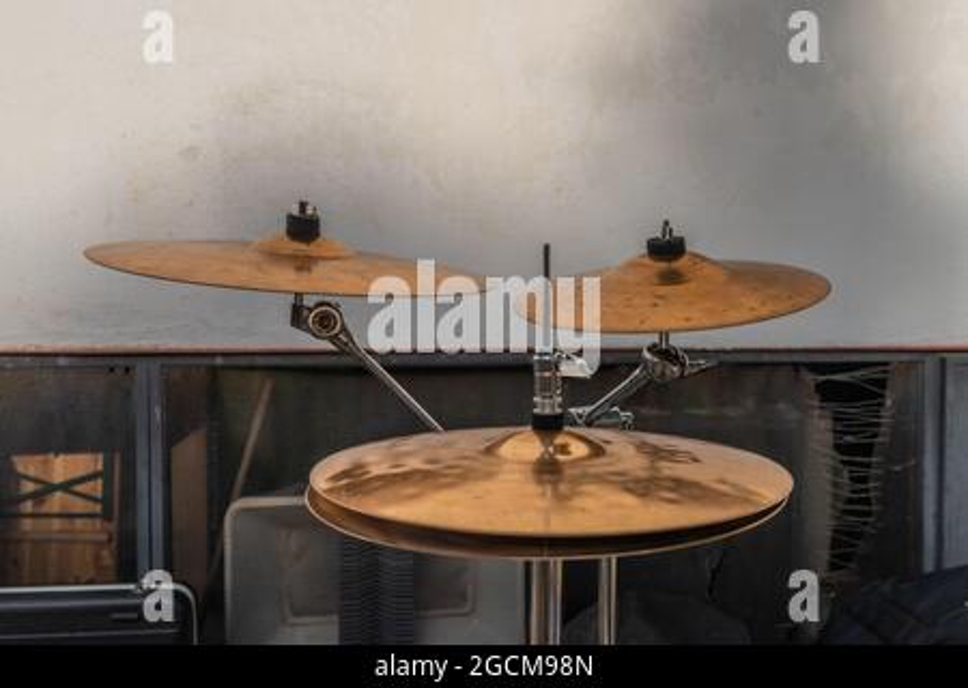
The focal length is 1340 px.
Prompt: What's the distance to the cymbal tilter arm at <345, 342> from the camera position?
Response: 4.0 feet

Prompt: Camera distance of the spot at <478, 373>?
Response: 5.2 feet

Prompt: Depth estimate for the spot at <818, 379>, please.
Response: 5.3 feet

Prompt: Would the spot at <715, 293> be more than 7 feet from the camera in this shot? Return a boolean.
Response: false

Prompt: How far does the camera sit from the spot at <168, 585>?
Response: 5.1 feet

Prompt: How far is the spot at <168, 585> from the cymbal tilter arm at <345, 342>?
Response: 1.6 feet

